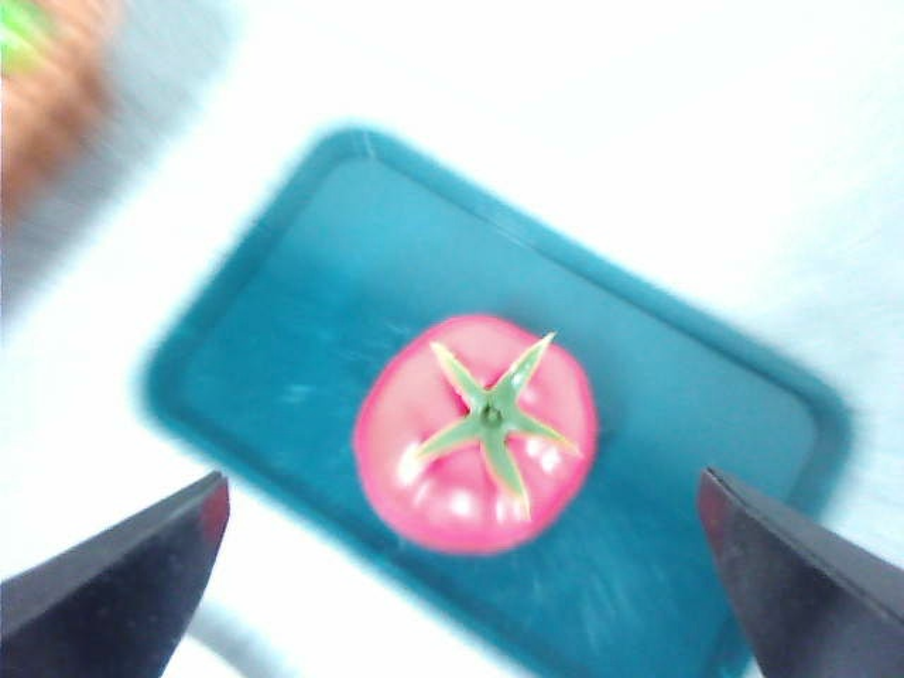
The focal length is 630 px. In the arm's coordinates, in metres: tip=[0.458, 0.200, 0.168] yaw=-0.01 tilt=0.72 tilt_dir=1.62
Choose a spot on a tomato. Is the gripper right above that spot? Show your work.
Tomato: at (476, 434)
Going straight down, the gripper lands at: (477, 518)
Gap right in the picture ≈ 0.001 m
Gap up in the picture ≈ 0.023 m
Picture right, in the arm's axes = (cos(yaw), sin(yaw)) = (cos(-0.01), sin(-0.01)) = (1.000, -0.010)
Picture up, in the arm's axes = (-sin(yaw), cos(yaw)) = (0.010, 1.000)
Move = gap right · picture right + gap up · picture up = 0.001 · (1.000, -0.010) + 0.023 · (0.010, 1.000) = (0.001, 0.023) m
New position = tip + move = (0.458, 0.200) + (0.001, 0.023) = (0.459, 0.223) m
Length of the move = √(0.001² + 0.023²) = 0.023 m
Lined up (within 0.02 m)? 0.023 ≥ 0.02, so no
